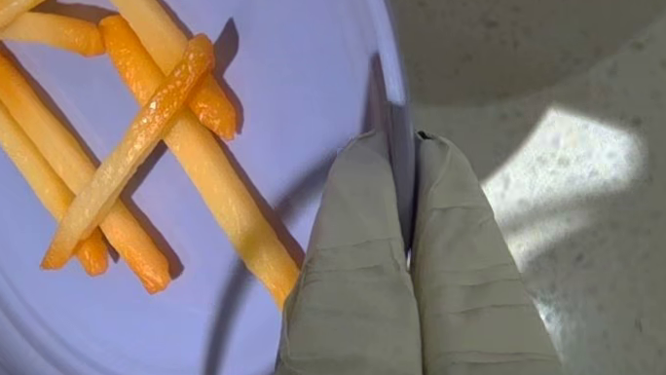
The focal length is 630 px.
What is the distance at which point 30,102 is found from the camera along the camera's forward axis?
20.8 cm

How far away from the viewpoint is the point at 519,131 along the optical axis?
23.8 centimetres

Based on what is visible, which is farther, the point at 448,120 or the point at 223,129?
the point at 448,120

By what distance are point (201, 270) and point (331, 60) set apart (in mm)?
82

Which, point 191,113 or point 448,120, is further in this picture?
point 448,120

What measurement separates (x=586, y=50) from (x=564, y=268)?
8.3 centimetres

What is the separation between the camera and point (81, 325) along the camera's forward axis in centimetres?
22.5

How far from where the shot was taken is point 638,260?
0.228 meters

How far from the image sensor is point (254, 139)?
0.180 m

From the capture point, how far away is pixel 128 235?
0.659 ft

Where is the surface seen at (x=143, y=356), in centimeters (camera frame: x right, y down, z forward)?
(-6.5, 5.8, 21.6)

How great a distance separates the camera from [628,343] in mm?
238

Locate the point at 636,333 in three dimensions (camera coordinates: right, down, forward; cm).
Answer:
(11.4, 5.5, 23.5)

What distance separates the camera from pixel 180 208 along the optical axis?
199 mm

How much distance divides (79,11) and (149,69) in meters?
0.035

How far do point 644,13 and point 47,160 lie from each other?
0.204 meters

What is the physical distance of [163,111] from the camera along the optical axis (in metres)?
0.178

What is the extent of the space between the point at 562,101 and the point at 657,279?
0.073 meters

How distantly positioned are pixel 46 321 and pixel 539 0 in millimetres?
212

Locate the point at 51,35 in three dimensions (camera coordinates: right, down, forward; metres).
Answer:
(-0.087, -0.047, 0.193)
